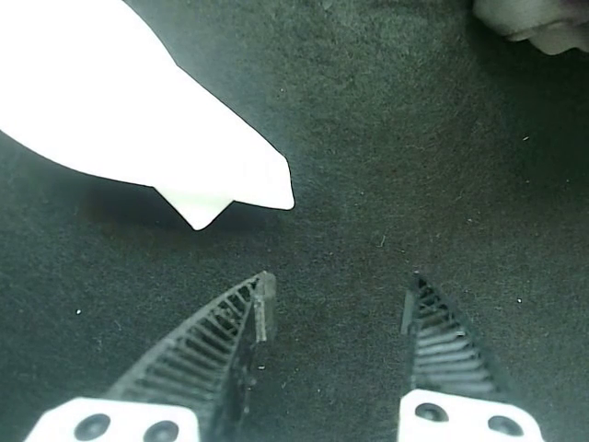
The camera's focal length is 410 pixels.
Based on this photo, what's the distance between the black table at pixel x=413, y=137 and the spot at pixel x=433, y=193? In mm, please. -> 24 mm
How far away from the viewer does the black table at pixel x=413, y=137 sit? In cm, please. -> 16 cm
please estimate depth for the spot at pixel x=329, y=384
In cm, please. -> 17 cm
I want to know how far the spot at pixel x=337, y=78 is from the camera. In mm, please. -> 155 mm
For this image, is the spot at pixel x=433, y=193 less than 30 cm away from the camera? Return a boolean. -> true
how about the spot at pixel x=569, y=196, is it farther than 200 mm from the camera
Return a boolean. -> false
